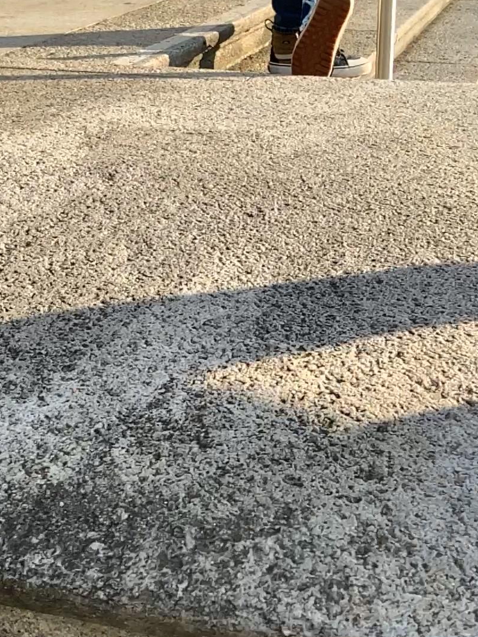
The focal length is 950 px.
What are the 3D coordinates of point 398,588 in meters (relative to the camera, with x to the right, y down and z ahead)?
(0.09, 0.15, 0.53)

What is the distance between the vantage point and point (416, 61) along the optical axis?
3.53 m

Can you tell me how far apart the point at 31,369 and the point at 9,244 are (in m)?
0.28

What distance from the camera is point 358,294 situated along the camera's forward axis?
2.87 ft

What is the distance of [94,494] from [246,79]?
126cm

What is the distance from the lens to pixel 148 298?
2.88ft

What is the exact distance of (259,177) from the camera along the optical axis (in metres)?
1.17

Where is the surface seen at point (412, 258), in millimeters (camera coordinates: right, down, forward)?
(171, -60, 939)

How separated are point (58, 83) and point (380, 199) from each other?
85cm

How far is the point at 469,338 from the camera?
79 cm

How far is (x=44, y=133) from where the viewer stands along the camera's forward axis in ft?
4.56

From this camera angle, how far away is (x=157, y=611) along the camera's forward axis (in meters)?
0.54

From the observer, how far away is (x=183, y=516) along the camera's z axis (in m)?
0.60

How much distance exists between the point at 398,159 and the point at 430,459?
2.20 feet

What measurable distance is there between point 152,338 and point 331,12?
186 cm

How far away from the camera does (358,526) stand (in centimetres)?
58

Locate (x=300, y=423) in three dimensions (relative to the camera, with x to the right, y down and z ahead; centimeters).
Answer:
(4, 8, 68)
